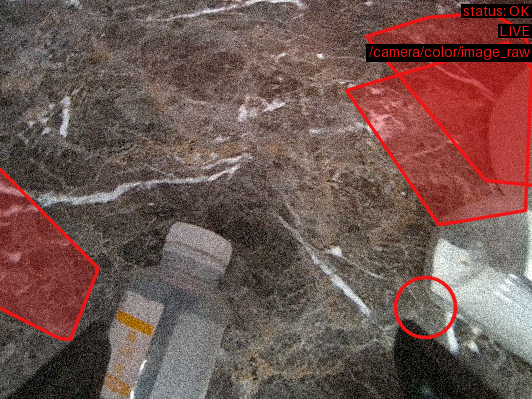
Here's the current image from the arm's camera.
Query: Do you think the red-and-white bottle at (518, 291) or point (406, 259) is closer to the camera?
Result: The red-and-white bottle at (518, 291)
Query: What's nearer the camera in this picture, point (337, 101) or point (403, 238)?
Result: Point (403, 238)
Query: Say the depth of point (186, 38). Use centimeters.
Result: Around 27.1 centimetres
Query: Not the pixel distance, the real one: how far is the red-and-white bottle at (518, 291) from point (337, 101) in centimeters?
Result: Around 17.4 centimetres
